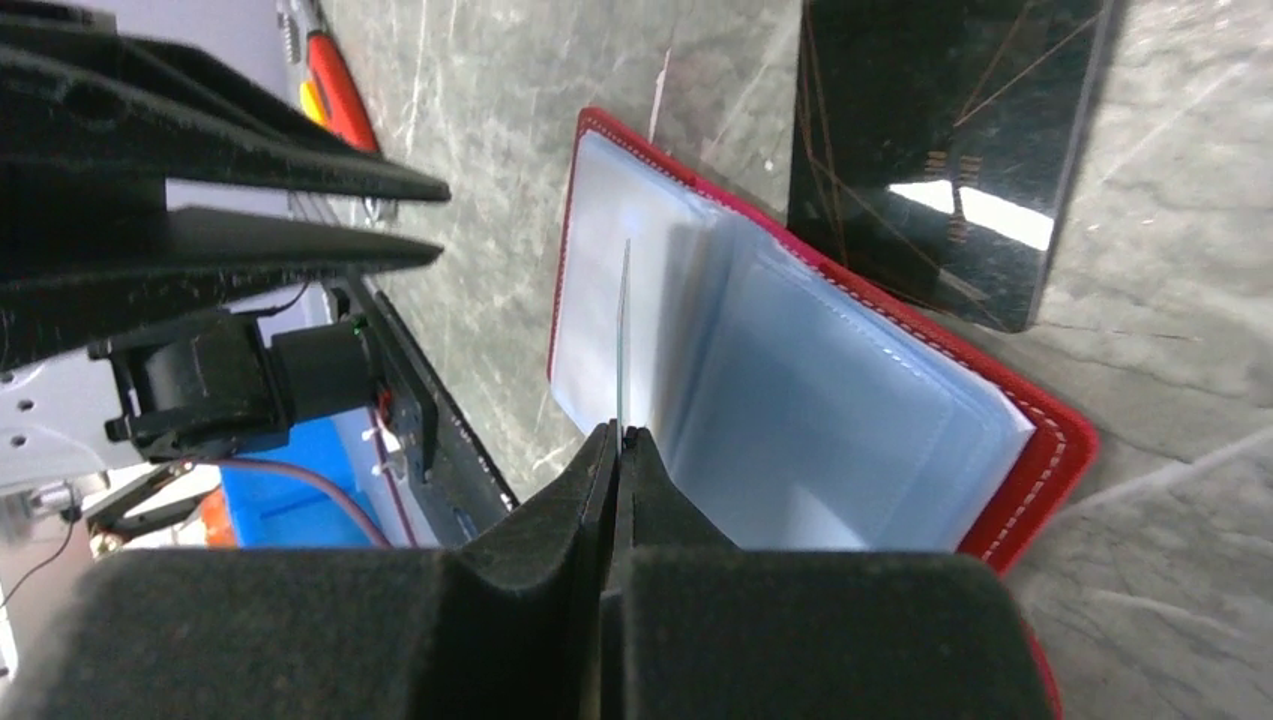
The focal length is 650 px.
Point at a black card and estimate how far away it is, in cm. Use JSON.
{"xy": [943, 86], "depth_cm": 10.8}
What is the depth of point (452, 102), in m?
0.280
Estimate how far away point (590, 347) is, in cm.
20.8
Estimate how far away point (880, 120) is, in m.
0.119
